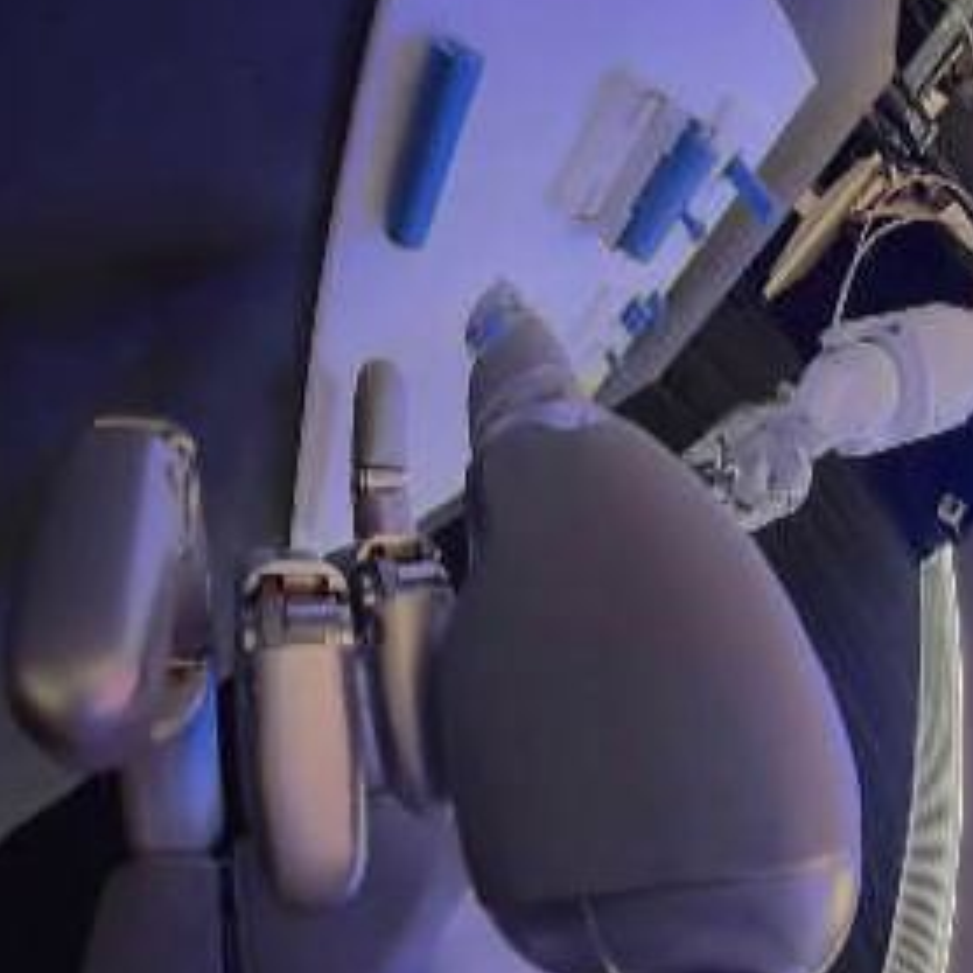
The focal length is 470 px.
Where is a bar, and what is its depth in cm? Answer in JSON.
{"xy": [432, 141], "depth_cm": 10.7}
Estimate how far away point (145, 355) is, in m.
0.112
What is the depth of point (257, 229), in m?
0.112
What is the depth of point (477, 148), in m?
0.141
